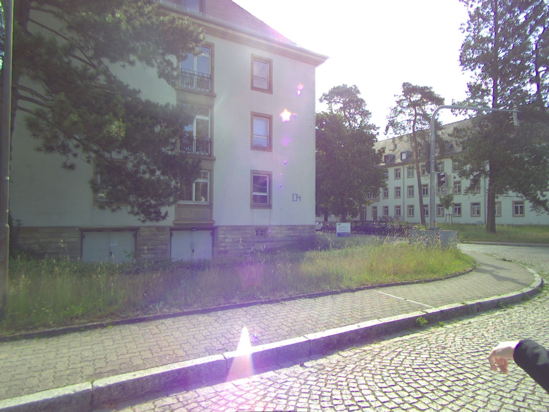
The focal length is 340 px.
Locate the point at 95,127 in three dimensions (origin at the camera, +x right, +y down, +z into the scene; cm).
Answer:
(-410, -172, 773)

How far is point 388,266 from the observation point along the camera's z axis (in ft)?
27.5

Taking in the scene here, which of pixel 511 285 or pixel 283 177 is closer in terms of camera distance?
pixel 511 285

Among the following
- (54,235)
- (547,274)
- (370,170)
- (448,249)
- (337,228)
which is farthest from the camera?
(370,170)

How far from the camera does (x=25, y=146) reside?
48.8 feet

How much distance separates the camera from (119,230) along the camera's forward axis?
17.1 metres

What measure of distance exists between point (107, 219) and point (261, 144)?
975cm

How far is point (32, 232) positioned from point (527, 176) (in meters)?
28.2

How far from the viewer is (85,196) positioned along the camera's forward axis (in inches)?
632

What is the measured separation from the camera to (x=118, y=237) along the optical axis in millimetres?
17077

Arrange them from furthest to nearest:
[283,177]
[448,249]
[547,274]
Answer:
[283,177] → [448,249] → [547,274]

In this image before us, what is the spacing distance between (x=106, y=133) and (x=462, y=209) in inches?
2289

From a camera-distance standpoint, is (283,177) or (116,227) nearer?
(116,227)

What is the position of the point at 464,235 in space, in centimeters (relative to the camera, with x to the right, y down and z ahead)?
(1418, 211, 2520)

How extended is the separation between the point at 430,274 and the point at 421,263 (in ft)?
3.48

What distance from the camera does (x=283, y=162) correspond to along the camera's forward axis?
858 inches

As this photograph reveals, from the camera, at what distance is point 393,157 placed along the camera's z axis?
2658 inches

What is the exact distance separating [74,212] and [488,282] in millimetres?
16415

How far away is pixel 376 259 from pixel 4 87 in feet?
26.4

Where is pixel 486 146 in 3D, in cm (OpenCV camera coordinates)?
(1558, -418, 2483)

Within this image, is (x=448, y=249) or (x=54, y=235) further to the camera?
(x=54, y=235)

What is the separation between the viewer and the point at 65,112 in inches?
278

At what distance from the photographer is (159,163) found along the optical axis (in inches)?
486
